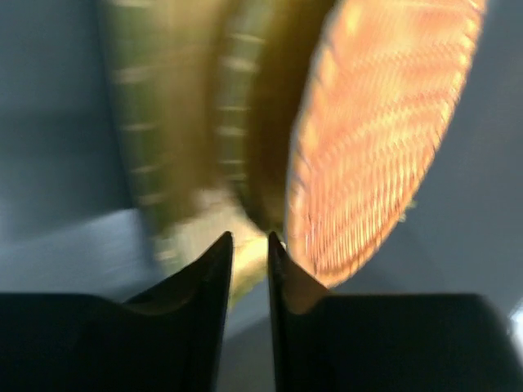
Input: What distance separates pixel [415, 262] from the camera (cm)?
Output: 31.4 cm from the camera.
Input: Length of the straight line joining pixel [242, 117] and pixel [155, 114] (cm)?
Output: They're about 3.4 cm apart.
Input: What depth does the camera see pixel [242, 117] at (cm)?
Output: 13.0 cm.
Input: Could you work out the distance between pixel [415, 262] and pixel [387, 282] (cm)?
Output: I'd say 3.7 cm.
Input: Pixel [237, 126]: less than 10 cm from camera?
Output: no
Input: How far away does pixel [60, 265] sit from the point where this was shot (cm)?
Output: That's 12.8 cm.
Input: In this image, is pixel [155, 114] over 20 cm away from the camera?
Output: no
